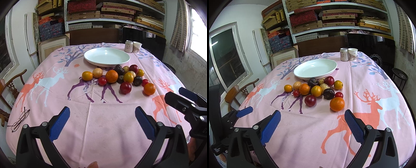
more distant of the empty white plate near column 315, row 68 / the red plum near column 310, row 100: empty white plate
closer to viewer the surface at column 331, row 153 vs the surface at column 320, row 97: surface at column 331, row 153
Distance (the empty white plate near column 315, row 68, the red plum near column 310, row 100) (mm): 288
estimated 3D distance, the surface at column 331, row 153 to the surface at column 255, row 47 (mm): 1751
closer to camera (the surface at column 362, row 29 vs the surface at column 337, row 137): surface at column 337, row 137
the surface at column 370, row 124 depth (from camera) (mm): 162
